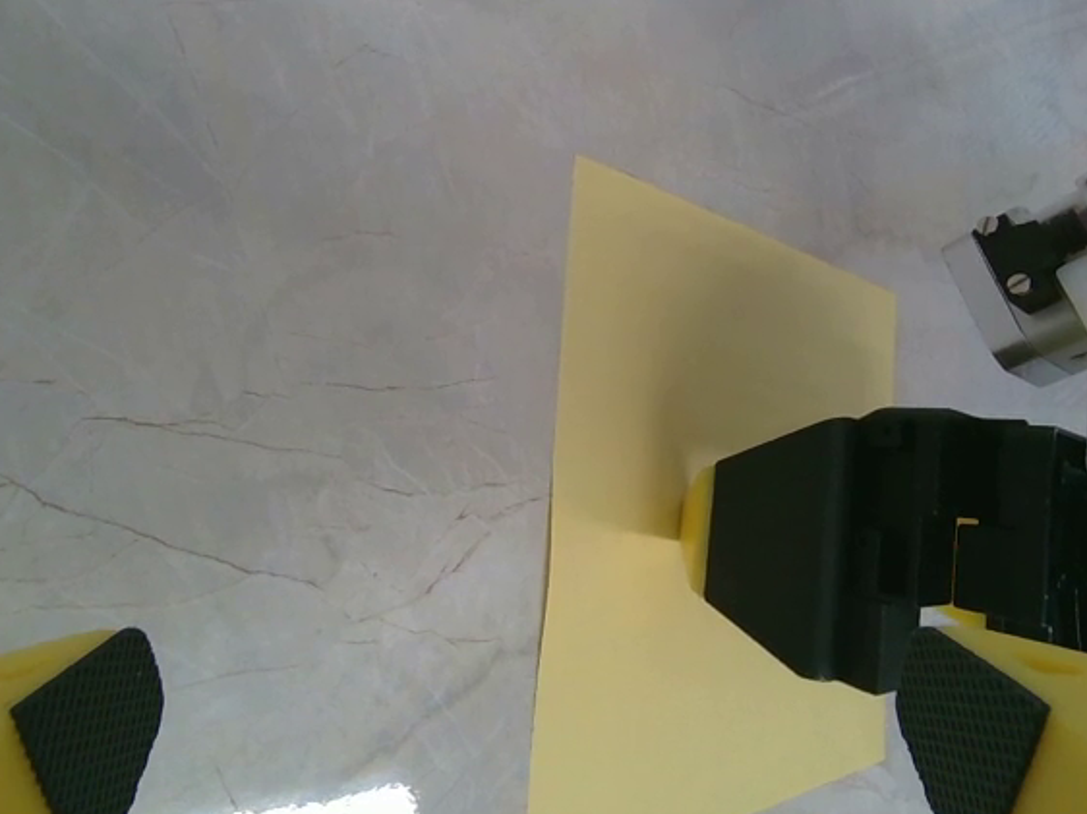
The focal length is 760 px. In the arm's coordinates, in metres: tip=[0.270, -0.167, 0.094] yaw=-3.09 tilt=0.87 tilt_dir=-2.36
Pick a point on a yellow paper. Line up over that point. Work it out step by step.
Yellow paper: pixel (712, 339)
Spot straight below the gripper: (265, 585)
Gap right in the image ≈ 0.146 m
Gap up in the image ≈ 0.062 m
Image right, in the arm's axes = (cos(yaw), sin(yaw)) = (cos(-3.09), sin(-3.09)) = (-0.999, -0.052)
Image up, in the arm's axes = (-sin(yaw), cos(yaw)) = (0.052, -0.999)
Move = gap right * image right + gap up * image up = 0.146 * (-0.999, -0.052) + 0.062 * (0.052, -0.999) = (-0.143, -0.070) m
Target = tip + move = (0.270, -0.167) + (-0.143, -0.070) = (0.127, -0.237) m
Distance to move = sqrt((-0.143)^2 + (-0.070)^2) = 0.159 m
Lined up before moving (within 0.02 m)? 0.159 >= 0.02, so no
